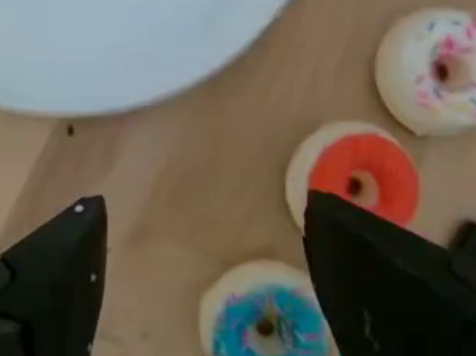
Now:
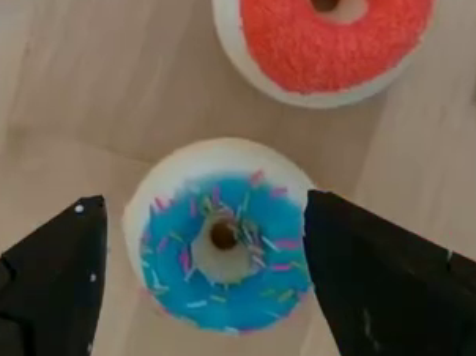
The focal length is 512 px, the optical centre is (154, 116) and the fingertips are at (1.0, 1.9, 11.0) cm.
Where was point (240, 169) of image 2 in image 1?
[292, 284]
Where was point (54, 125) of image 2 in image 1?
[166, 231]
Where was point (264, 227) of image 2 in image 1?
[296, 324]
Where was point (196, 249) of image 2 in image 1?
[250, 332]
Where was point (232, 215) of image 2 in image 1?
[279, 313]
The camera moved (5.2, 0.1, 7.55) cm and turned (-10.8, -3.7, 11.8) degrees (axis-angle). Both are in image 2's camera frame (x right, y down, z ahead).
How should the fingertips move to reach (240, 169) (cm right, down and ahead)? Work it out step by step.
Same point in image 1: (292, 284)
Lens distortion: small
Without the rotation = (292, 284) rotated by (10.8, 3.7, -11.8) degrees = (344, 151)
Parallax in x = 344 − 240 = 104 px
Pixels from centre = 344 − 154 = 190 px
Depth = (focal length × move right − pixels from centre × move ahead) ÷ parallax = (512 × 5.2 − 190 × 7.55) ÷ 104 = (2662.4 − 1434.5) ÷ 104 = 1227.9 ÷ 104 = 11.8 cm
Right of the camera = (x − centre x) × depth ÷ focal length = (240 − 154) × 11.8 ÷ 512 = 2.0 cm
Down from the camera = (y − centre y) × depth ÷ focal length = (169 − 116) × 11.8 ÷ 512 = 1.2 cm
From the fingertips = (right, down, depth) − fingertips = (2.0, 1.2, 11.8) − (1.0, 1.9, 11.0) = (1.0, -0.7, 0.8) cm
If I closed now, would that point be between the fingertips? maybe
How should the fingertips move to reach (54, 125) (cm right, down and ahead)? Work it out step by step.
Same point in image 1: (166, 231)
Lens distortion: small
Without the rotation = (166, 231) rotated by (10.8, 3.7, -11.8) degrees = (211, 125)
Parallax in x = 211 − 54 = 157 px
Pixels from centre = 211 − 154 = 57 px
Depth = (focal length × move right − pixels from centre × move ahead) ÷ parallax = (512 × 5.2 − 57 × 7.55) ÷ 157 = (2662.4 − 430.35) ÷ 157 = 2232.05 ÷ 157 = 14.2 cm
Right of the camera = (x − centre x) × depth ÷ focal length = (54 − 154) × 14.2 ÷ 512 = -2.8 cm
Down from the camera = (y − centre y) × depth ÷ focal length = (125 − 116) × 14.2 ÷ 512 = 0.2 cm
From the fingertips = (right, down, depth) − fingertips = (-2.8, 0.2, 14.2) − (1.0, 1.9, 11.0) = (-3.8, -1.7, 3.2) cm
If I closed now, would that point be between the fingertips? no
